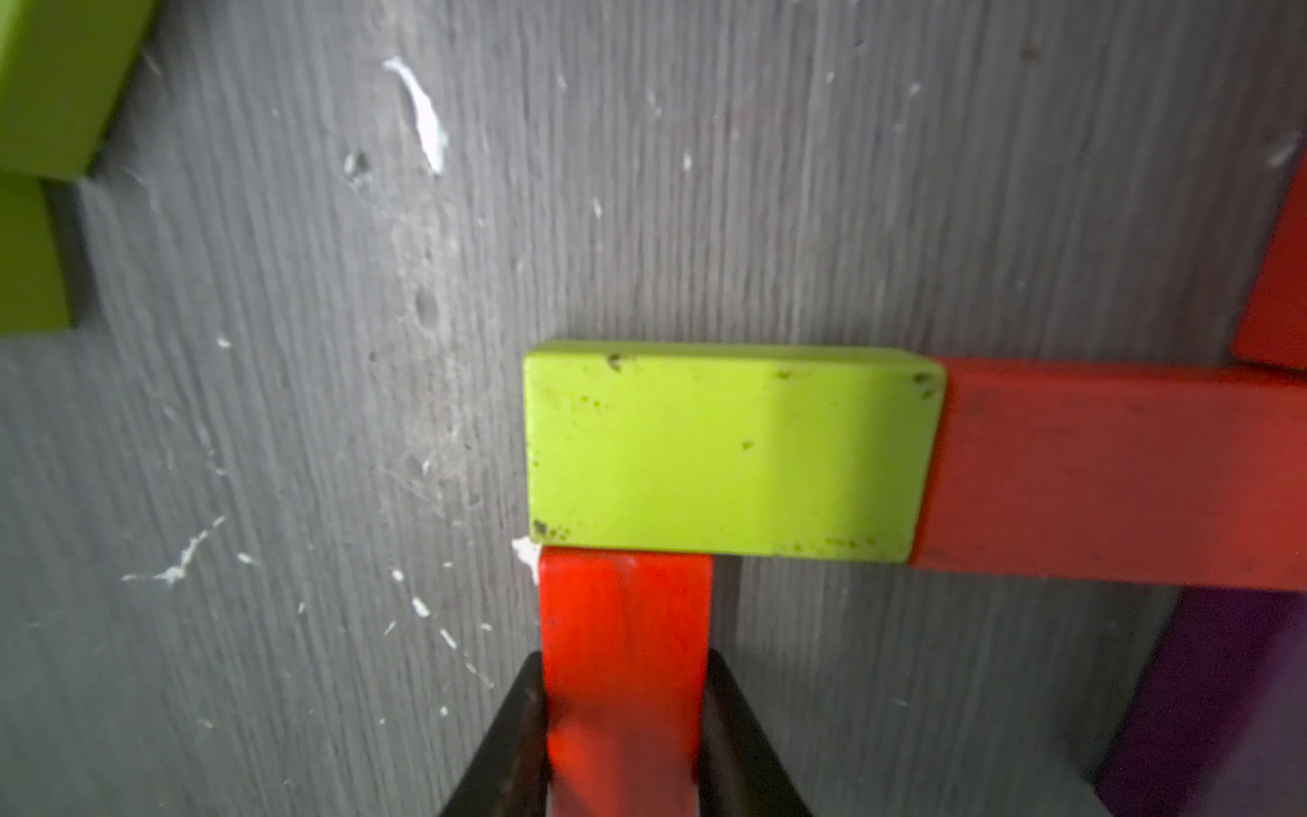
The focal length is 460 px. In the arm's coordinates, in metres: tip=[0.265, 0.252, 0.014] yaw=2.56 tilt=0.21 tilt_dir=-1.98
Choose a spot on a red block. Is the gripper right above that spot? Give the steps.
Red block: pixel (623, 605)
Where the gripper would land: (632, 672)
Error right in the picture ≈ 0.000 m
Error up in the picture ≈ 0.026 m
Picture right, in the arm's axes = (cos(yaw), sin(yaw)) = (cos(2.56), sin(2.56)) = (-0.836, 0.549)
Picture up, in the arm's axes = (-sin(yaw), cos(yaw)) = (-0.549, -0.836)
Move = error right × picture right + error up × picture up = 0.000 × (-0.836, 0.549) + 0.026 × (-0.549, -0.836) = (-0.014, -0.022) m
Target = tip + move = (0.265, 0.252) + (-0.014, -0.022) = (0.251, 0.230) m
Length of the move = √((-0.014)² + (-0.022)²) = 0.026 m
Lined up (within 0.02 m)? 0.026 ≥ 0.02, so no
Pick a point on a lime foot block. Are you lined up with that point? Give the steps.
Lime foot block: pixel (705, 449)
Where the gripper would land: (632, 672)
Error right in the picture ≈ 0.012 m
Error up in the picture ≈ 0.051 m
Picture right, in the arm's axes = (cos(yaw), sin(yaw)) = (cos(2.56), sin(2.56)) = (-0.836, 0.549)
Picture up, in the arm's axes = (-sin(yaw), cos(yaw)) = (-0.549, -0.836)
Move = error right × picture right + error up × picture up = 0.012 × (-0.836, 0.549) + 0.051 × (-0.549, -0.836) = (-0.038, -0.036) m
Target = tip + move = (0.265, 0.252) + (-0.038, -0.036) = (0.227, 0.216) m
Length of the move = √((-0.038)² + (-0.036)²) = 0.052 m
Lined up (within 0.02 m)? 0.052 ≥ 0.02, so no
